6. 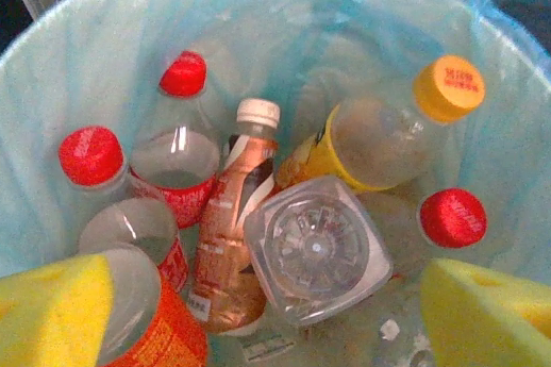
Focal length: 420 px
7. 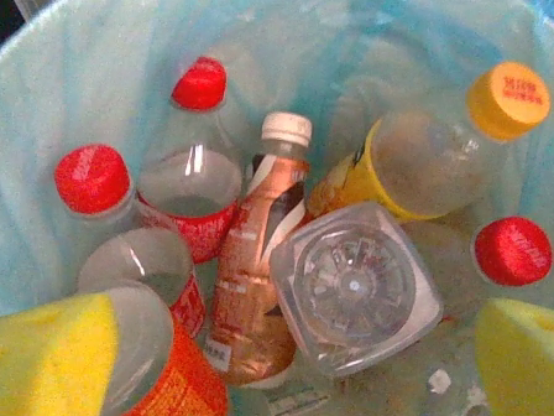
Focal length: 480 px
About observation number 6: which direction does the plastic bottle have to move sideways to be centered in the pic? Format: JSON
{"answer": "left"}

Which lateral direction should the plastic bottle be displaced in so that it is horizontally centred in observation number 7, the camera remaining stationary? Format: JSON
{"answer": "left"}

